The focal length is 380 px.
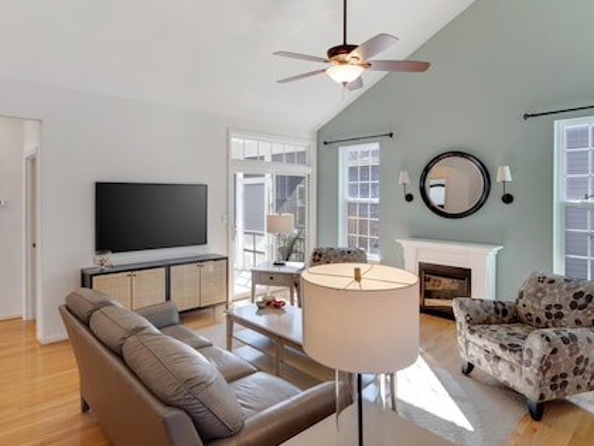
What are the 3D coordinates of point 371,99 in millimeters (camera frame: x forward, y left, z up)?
(5627, -1091, 1849)

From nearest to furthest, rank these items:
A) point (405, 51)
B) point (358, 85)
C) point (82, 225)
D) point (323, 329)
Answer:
1. point (323, 329)
2. point (358, 85)
3. point (82, 225)
4. point (405, 51)

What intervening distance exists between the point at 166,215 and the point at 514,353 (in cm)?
369

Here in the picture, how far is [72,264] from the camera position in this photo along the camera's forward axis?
3960 mm

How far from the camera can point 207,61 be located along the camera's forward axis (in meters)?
4.06

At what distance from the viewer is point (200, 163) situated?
193 inches

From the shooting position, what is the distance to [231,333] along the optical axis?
3439 millimetres

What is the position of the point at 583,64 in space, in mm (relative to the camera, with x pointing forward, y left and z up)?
(3956, -2929, 1641)

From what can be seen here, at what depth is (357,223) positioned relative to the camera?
6.07 m

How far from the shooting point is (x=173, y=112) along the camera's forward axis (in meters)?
4.58

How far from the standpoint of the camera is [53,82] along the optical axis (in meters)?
3.64

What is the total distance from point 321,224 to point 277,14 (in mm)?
3477

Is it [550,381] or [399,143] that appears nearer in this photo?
[550,381]

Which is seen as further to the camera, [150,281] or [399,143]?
[399,143]

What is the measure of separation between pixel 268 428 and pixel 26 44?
3.66 metres

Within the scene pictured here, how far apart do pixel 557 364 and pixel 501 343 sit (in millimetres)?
358

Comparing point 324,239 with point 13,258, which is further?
point 324,239

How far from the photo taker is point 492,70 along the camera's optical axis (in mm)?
4530

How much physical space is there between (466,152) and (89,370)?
4.54 metres

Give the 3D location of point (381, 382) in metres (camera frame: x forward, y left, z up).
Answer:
(1.38, -0.28, -0.54)

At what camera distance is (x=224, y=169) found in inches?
202

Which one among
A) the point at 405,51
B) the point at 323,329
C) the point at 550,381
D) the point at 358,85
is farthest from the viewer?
the point at 405,51

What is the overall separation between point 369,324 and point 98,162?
390 centimetres
